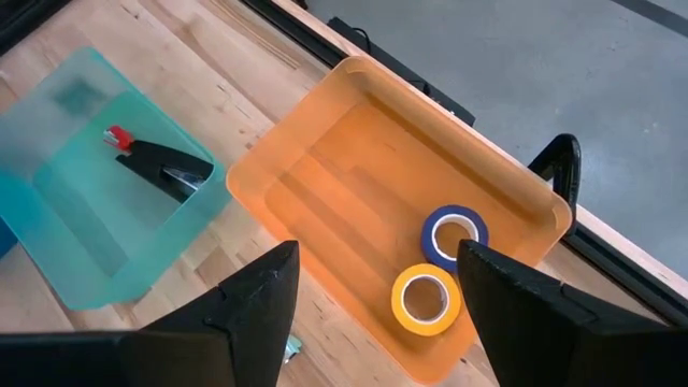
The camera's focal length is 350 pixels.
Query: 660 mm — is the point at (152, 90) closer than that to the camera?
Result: yes
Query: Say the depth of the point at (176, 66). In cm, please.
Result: Approximately 46.4 cm.
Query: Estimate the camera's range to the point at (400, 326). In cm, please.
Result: Roughly 33.0 cm.
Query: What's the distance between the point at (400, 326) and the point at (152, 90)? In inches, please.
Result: ~16.7 in
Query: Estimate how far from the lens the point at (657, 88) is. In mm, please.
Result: Somewhere near 1250 mm.
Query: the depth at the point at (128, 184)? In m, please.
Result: Close to 0.418 m.
